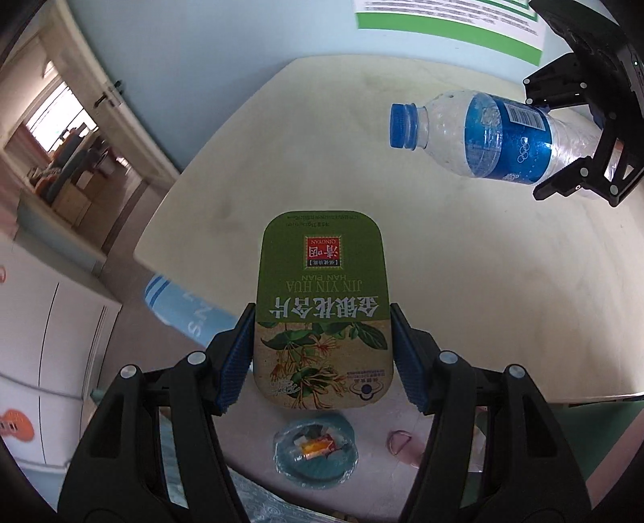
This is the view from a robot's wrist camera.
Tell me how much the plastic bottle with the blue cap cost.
Can't tell from the photo.
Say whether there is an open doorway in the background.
Yes, there is.
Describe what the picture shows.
A black gripper holds a green and tan container with Chinese writing and a plant picture near a pale tabletop, while another black gripper at the upper right holds a clear plastic bottle, with a room and doorway behind.
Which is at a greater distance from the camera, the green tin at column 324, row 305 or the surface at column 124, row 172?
surface at column 124, row 172
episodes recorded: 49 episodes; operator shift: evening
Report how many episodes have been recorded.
49 episodes have been recorded.
